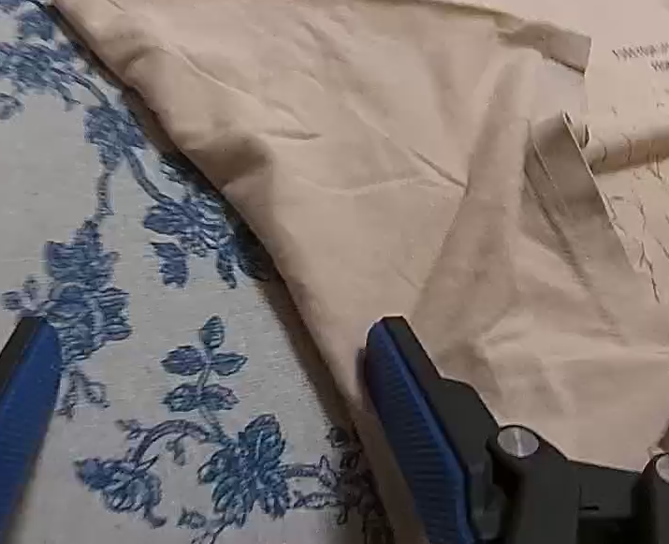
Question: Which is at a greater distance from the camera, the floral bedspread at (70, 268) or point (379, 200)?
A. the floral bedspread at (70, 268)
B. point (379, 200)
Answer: B

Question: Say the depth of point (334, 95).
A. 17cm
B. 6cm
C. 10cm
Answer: A

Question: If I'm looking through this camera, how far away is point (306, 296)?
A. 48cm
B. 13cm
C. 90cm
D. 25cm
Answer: B

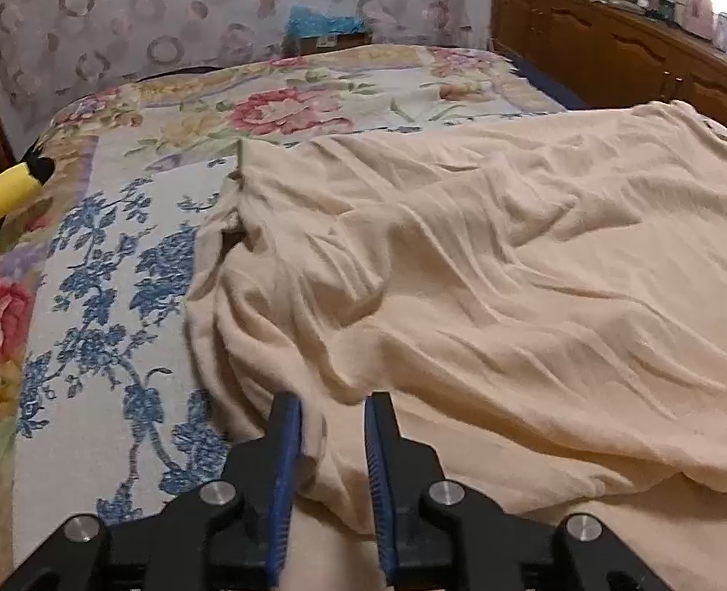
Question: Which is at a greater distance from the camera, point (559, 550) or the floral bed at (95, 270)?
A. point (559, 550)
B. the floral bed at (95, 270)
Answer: B

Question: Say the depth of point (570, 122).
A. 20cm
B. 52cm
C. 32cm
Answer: C

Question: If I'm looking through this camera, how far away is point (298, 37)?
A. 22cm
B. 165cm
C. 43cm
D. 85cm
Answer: B

